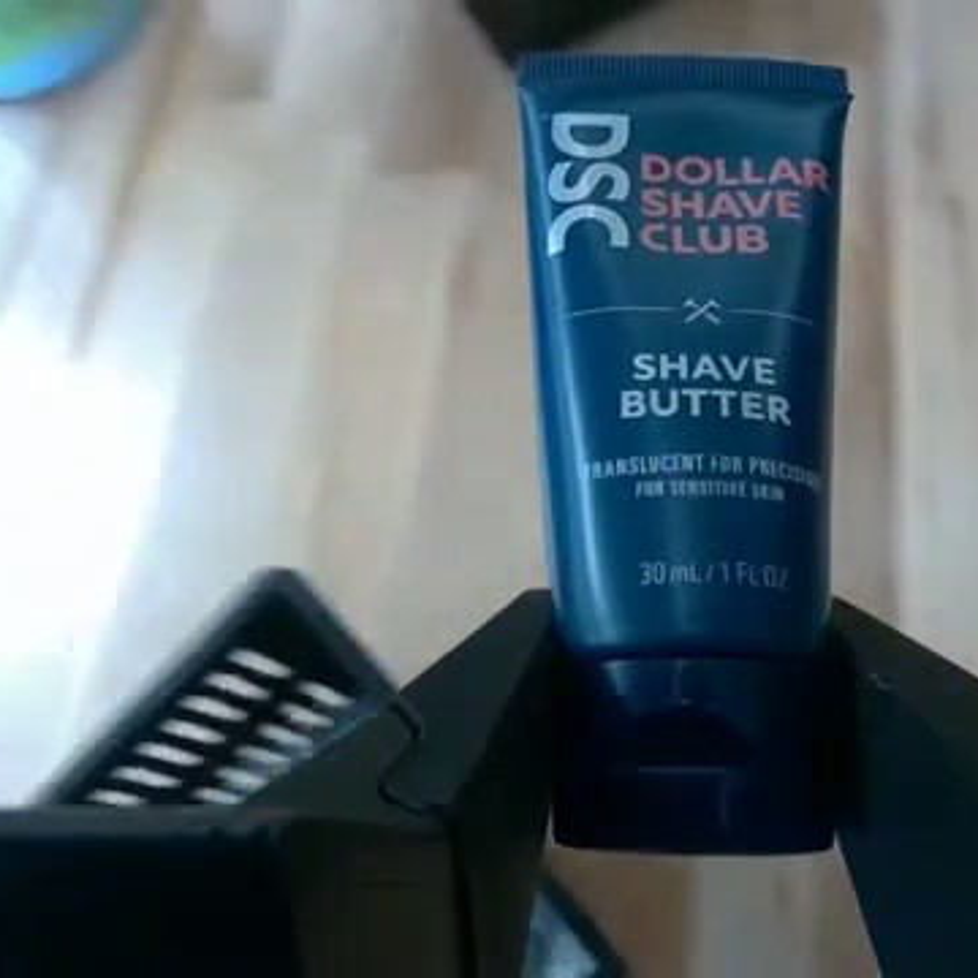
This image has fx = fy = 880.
the navy shave butter tube est. width = 3.3 cm
the navy shave butter tube-the bottle near (6,50) closer to camera = The navy shave butter tube
